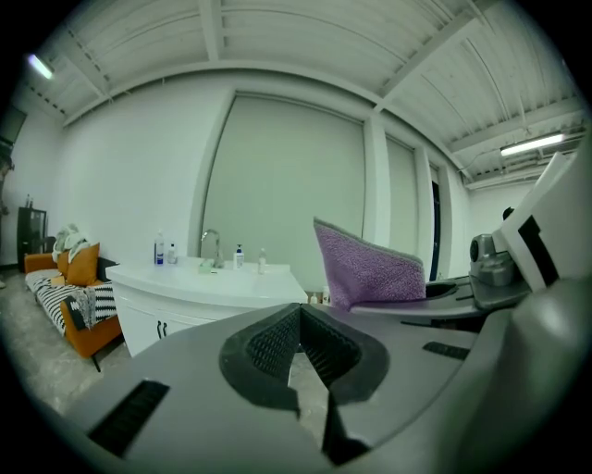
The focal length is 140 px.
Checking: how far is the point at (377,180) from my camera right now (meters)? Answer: ~1.22 meters
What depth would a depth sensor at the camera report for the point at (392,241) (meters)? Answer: ~1.45 meters
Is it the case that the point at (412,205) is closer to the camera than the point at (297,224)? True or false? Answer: False
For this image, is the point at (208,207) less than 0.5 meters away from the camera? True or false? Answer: False
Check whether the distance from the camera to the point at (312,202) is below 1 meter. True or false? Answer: False
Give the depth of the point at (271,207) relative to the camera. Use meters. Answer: ~1.15 meters
